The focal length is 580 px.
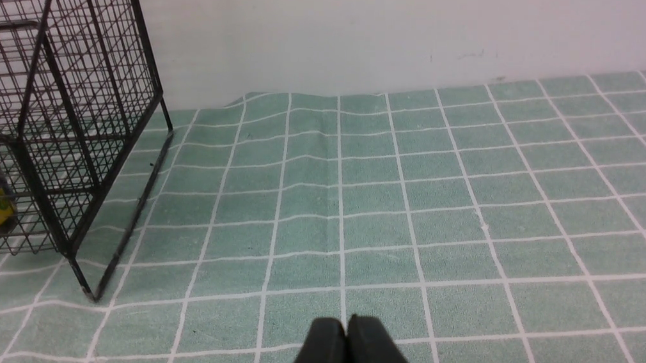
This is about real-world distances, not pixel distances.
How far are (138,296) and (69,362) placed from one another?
2.26 inches

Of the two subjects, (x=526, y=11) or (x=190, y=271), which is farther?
(x=526, y=11)

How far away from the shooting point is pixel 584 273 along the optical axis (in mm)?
365

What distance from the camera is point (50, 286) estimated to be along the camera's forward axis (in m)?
0.386

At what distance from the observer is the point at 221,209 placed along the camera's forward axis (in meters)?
0.441

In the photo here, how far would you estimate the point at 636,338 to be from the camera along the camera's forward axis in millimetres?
323

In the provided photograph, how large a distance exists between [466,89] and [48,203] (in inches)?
15.30

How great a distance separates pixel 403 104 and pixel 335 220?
0.574 ft

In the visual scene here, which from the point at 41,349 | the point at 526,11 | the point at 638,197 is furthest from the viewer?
the point at 526,11

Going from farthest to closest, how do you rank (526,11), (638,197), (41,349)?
(526,11) → (638,197) → (41,349)

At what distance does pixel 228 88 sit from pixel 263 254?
0.755ft

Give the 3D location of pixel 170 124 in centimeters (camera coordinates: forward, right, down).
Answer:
(54.2, -14.2, -5.3)

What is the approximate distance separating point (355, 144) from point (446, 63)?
0.135m

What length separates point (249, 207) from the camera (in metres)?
0.440

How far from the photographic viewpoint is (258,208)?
43.9cm

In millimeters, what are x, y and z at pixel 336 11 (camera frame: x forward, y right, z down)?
(528, 12, -153)

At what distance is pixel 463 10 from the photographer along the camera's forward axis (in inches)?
20.88

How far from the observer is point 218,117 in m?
0.551

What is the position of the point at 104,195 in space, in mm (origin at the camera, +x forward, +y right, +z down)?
(394, -149, 9)

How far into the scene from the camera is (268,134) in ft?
1.706

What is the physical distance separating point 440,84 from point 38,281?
393 mm

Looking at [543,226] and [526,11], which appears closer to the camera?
[543,226]

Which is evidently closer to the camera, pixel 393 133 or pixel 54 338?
pixel 54 338
